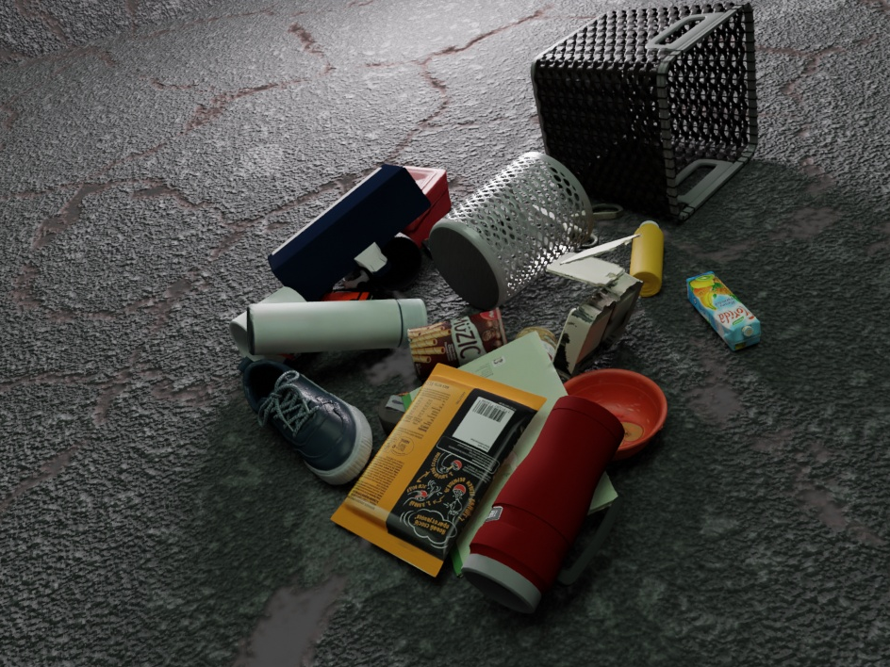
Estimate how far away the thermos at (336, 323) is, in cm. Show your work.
Edges: (245, 328), (428, 322)
True size across the view ≈ 23.7 cm
Apparent size = √((428 − 245)² + (328 − 322)²) = 183 px
Focal length ≈ 870 px
Distance from the camera = focal length × true size / apparent size = 870 × 23.7 / 183 = 112.7 cm
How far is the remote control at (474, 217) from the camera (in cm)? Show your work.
Edges: (433, 223), (514, 237)
True size across the view ≈ 12.9 cm
Apparent size = √((514 − 433)² + (237 − 223)²) = 82 px
Distance from the camera = focal length × true size / apparent size = 870 × 12.9 / 82 = 136.9 cm
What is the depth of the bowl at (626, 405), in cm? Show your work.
Edges: (585, 372), (641, 449)
True size across the view ≈ 10.7 cm
Apparent size = √((641 − 585)² + (449 − 372)²) = 95 px
Distance from the camera = focal length × true size / apparent size = 870 × 10.7 / 95 = 98.0 cm
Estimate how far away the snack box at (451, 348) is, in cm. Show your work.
Edges: (411, 356), (505, 331)
True size across the view ≈ 12.4 cm
Apparent size = √((505 − 411)² + (356 − 331)²) = 97 px
Distance from the camera = focal length × true size / apparent size = 870 × 12.4 / 97 = 111.2 cm
